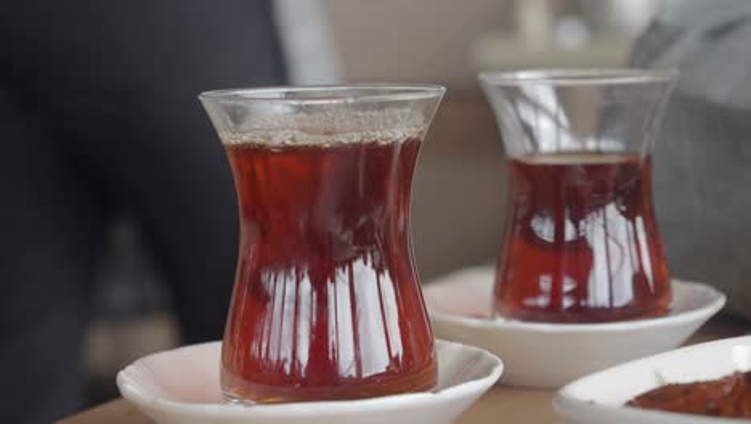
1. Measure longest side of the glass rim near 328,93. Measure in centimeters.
6.6 cm.
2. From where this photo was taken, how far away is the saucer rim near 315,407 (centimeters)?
54.7 cm.
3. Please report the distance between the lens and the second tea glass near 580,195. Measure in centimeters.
68.5 cm.
